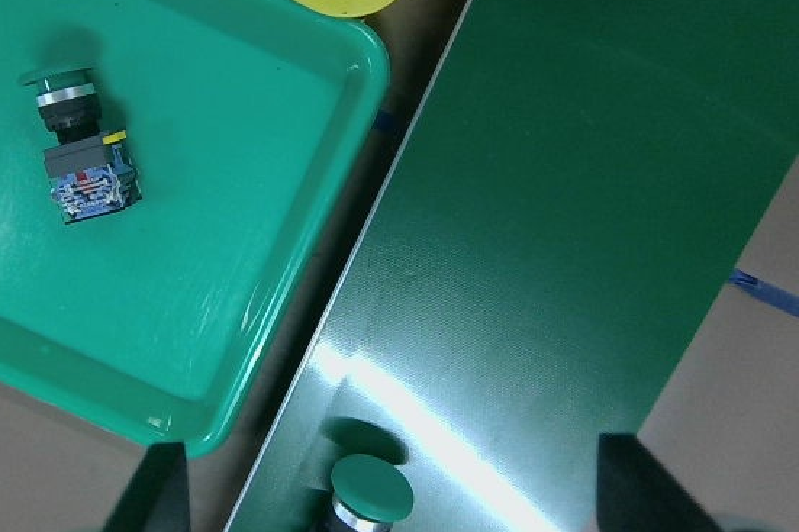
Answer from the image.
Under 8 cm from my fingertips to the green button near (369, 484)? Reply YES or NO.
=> NO
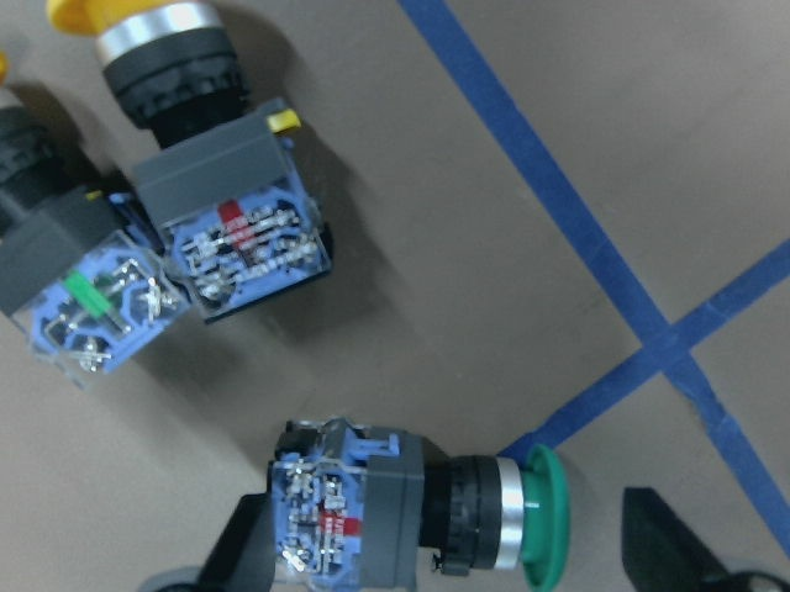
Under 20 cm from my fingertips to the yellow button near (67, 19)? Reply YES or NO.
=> YES
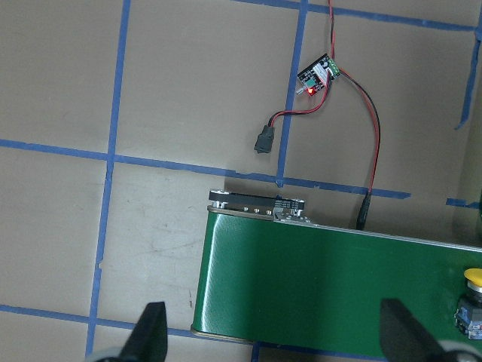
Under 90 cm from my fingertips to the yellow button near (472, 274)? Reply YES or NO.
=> YES
